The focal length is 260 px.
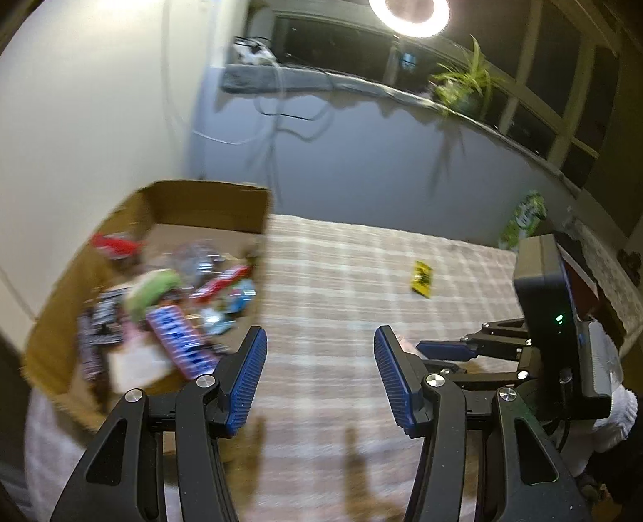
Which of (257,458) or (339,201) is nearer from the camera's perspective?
(257,458)

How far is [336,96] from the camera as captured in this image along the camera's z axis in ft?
1.665

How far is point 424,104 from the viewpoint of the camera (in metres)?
0.514

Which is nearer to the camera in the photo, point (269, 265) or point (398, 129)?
point (269, 265)

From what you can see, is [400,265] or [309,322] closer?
[309,322]

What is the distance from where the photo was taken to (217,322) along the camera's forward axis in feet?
0.573

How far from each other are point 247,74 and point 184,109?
0.167m

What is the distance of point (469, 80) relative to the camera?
475mm

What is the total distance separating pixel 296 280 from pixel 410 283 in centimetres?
12.4

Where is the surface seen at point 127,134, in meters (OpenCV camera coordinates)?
(-0.261, -0.173, 0.239)

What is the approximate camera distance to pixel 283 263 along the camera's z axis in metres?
0.254

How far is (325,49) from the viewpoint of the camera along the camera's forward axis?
576 millimetres

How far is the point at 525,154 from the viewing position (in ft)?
1.914

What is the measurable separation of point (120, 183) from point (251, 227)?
0.669 ft

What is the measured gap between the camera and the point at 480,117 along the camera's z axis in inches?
20.94

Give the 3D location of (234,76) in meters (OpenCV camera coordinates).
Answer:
(-0.198, -0.421, 0.447)

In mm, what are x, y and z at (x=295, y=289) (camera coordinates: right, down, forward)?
(-24, 26, 232)

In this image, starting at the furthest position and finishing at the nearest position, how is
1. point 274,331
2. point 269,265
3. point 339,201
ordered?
point 339,201 → point 269,265 → point 274,331

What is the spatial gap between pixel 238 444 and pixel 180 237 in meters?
0.215

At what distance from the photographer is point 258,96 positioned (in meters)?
0.492

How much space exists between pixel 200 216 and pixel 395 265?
22.9 cm

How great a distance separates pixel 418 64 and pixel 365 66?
0.542ft

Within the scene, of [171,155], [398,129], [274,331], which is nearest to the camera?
[274,331]
